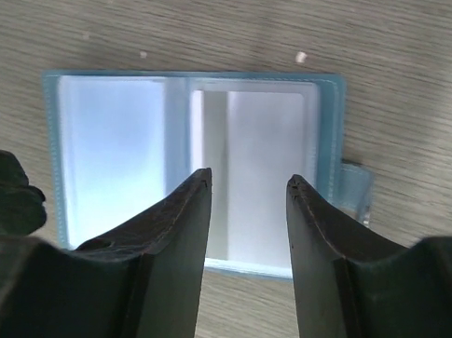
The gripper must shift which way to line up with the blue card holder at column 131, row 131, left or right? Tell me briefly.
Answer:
Left for the blue card holder.
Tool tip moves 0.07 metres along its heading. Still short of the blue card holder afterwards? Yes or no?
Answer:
no
